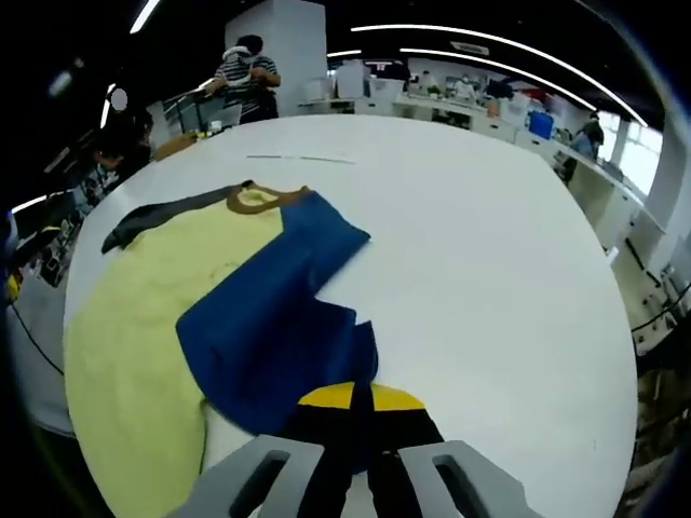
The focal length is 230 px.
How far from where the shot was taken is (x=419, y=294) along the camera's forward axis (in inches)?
6.25

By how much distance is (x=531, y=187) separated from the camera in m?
0.30

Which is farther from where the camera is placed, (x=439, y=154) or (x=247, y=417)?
(x=439, y=154)

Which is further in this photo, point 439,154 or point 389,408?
point 439,154

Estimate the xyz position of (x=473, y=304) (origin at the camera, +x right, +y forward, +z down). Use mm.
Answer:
(83, 147, 19)

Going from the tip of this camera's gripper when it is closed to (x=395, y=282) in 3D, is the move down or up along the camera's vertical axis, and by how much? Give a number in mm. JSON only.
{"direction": "up", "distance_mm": 52}

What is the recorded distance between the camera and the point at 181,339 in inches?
5.07

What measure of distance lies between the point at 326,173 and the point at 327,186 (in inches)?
1.89

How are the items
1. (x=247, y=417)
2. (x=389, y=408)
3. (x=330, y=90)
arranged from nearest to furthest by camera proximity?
(x=389, y=408) < (x=247, y=417) < (x=330, y=90)

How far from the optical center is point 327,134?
1.637ft

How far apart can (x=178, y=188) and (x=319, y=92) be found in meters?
2.44

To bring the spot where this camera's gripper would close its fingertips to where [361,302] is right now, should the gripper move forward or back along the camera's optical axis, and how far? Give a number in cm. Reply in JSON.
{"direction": "forward", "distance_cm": 2.9}

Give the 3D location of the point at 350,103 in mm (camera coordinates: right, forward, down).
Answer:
(-74, 2170, -2113)

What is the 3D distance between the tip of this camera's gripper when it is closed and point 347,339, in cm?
2.6

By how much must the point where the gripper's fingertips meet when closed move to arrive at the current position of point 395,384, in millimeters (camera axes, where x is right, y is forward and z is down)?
(11, -11, 4)

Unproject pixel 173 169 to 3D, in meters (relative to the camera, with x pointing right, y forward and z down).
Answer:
(-0.626, 0.529, -0.371)

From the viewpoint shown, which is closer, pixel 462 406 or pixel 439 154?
pixel 462 406

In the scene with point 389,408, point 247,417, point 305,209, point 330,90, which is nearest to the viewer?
point 389,408

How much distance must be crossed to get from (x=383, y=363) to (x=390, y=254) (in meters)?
0.09

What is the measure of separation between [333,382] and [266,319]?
0.06 metres

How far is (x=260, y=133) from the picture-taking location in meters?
0.63

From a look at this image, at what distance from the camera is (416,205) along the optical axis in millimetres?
240

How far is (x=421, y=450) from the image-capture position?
0.05 metres

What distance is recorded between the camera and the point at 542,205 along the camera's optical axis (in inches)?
10.09

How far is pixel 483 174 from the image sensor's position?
311 millimetres

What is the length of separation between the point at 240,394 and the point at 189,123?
200.60 inches

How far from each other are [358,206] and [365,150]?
21.6cm
